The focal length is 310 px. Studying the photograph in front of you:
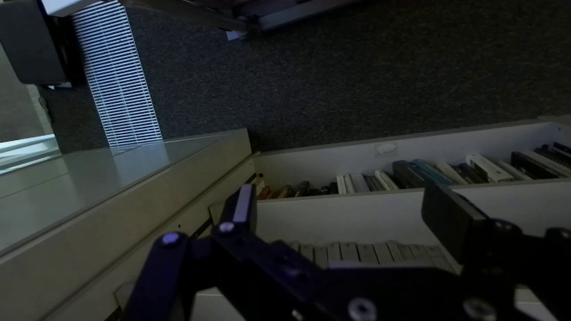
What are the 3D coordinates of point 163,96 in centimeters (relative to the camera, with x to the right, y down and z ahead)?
(-48.5, -26.3, 125.8)

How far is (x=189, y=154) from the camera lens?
0.830 metres

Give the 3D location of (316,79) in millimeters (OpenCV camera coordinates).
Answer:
(126, -290, 1093)

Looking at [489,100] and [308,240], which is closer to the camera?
[308,240]

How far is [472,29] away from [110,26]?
1306mm

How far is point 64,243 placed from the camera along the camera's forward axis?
455 mm

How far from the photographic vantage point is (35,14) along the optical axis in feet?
3.772

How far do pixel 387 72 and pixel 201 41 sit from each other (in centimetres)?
68.9

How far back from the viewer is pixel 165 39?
1.188 metres

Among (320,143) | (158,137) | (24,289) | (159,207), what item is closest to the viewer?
(24,289)

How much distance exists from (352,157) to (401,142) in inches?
6.66

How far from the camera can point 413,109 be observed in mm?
1046

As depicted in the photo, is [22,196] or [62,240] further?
[22,196]

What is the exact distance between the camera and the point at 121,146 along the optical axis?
1.343 m

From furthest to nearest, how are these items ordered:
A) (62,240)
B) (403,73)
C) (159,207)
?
1. (403,73)
2. (159,207)
3. (62,240)

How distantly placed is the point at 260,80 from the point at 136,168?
22.25 inches

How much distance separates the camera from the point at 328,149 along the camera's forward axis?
108.9cm

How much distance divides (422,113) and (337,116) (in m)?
0.287

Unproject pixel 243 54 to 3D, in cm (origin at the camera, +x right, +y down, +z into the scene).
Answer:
(-13.9, -39.3, 113.1)

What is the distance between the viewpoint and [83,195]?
597 millimetres

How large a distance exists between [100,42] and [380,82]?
1.119 metres

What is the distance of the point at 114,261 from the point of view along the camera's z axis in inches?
20.94

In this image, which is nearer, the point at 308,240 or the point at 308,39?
the point at 308,240
